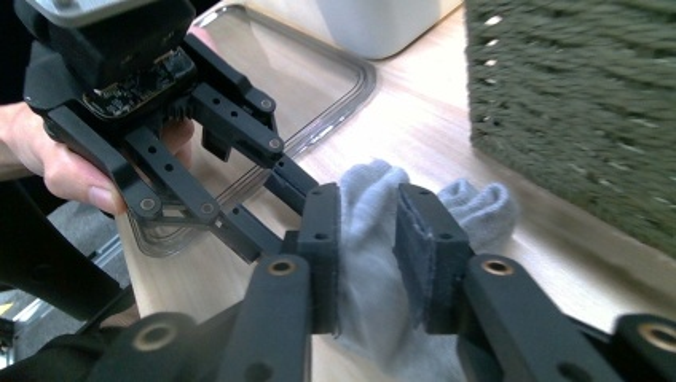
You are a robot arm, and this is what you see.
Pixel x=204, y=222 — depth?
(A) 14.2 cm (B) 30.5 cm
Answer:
A
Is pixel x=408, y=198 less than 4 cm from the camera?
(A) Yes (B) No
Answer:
B
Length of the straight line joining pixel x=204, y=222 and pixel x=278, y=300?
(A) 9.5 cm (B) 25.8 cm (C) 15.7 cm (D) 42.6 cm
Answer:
A
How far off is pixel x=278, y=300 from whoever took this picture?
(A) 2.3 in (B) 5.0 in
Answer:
A
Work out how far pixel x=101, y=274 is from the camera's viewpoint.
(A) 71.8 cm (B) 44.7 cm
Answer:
B
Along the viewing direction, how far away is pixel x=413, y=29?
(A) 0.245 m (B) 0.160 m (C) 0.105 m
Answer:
A
